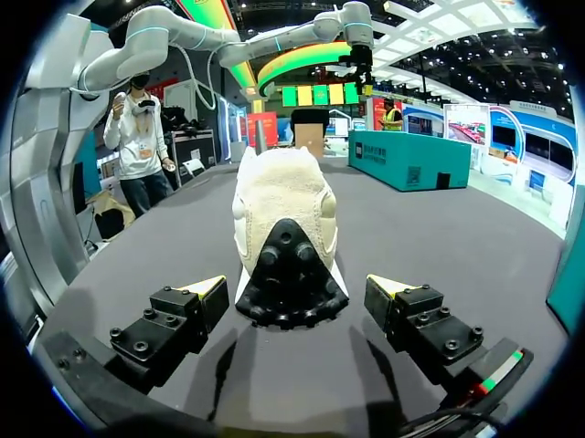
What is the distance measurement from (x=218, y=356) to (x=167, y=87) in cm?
589.6

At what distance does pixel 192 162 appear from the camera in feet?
6.369

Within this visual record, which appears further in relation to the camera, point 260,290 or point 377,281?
point 260,290

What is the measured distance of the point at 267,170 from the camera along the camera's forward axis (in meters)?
0.111

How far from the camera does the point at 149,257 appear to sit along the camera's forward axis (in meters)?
0.207

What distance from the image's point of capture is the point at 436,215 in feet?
0.931

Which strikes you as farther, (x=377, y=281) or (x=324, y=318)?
(x=324, y=318)

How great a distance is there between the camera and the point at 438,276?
0.509 feet

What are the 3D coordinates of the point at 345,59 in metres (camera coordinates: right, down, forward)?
(0.155, -0.485, 0.473)

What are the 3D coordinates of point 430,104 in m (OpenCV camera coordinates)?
(5.263, -4.147, 5.414)

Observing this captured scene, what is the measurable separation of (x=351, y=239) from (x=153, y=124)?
55.41 inches

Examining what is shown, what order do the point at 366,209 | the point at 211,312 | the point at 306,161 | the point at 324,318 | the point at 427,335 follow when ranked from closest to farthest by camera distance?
the point at 427,335
the point at 211,312
the point at 306,161
the point at 324,318
the point at 366,209

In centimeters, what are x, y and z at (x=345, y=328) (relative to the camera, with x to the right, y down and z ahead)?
(3.7, 9.0, 12.3)

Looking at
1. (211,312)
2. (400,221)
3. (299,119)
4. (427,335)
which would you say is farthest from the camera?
(299,119)

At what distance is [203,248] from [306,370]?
0.200m

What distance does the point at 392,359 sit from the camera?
8.9 centimetres

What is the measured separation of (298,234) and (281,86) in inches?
275.89

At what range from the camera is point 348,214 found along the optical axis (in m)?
0.312

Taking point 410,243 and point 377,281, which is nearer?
point 377,281

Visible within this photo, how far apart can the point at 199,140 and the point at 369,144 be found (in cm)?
224.4

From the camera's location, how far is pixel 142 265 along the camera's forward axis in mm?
190

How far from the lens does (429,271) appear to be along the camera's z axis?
0.165 meters

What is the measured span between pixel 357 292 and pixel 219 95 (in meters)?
6.583
